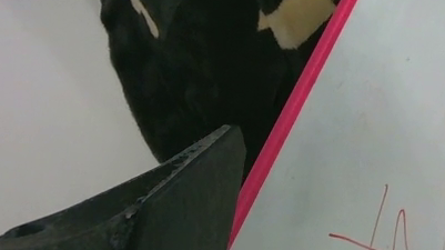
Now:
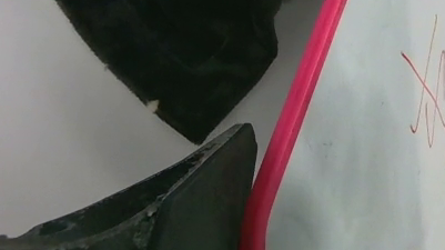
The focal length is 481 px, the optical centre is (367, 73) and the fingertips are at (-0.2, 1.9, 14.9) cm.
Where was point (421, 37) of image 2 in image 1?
[360, 212]
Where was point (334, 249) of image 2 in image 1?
out of view
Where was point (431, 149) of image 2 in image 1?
out of view
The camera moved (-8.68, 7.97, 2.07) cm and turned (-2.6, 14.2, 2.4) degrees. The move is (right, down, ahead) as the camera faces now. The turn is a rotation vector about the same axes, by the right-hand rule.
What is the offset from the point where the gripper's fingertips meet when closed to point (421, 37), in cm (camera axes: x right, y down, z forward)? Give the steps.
Match in image 1: (360, 212)
Lens distortion: small
Corrected for the turn = (360, 212) rotated by (2.6, -14.2, -2.4) degrees = (244, 195)
Disparity in x = 244 - 421 = -177 px
Pixels from centre = 244 - 367 = -123 px
Depth = (focal length * move right - pixels from centre * move ahead) / disparity = (481 * (-8.68) - (-123) * 2.07) / (-177) = (-4175.08 - (-254.61)) / (-177) = -3920.47 / (-177) = 22.1 cm
Right of the camera = (x - centre x) * depth / focal length = (421 - 367) * 22.1 / 481 = 2.5 cm
Down from the camera = (y - centre y) * depth / focal length = (37 - 73) * 22.1 / 481 = -1.7 cm
Offset = (right, down, depth) - fingertips = (2.5, -1.7, 22.1) - (-0.2, 1.9, 14.9) = (2.7, -3.6, 7.2) cm
Between the fingers? no
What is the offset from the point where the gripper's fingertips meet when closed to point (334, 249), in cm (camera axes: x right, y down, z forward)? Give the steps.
Match in image 1: out of view, so can't triangulate
Depth ~ 17.2 cm
Right of the camera = (x - centre x) * depth / focal length = (334 - 367) * 17.2 / 481 = -1.2 cm
Down from the camera = (y - centre y) * depth / focal length = (249 - 73) * 17.2 / 481 = 6.3 cm
Offset = (right, down, depth) - fingertips = (-1.2, 6.3, 17.2) - (-0.2, 1.9, 14.9) = (-1.0, 4.4, 2.3) cm
Between the fingers? no
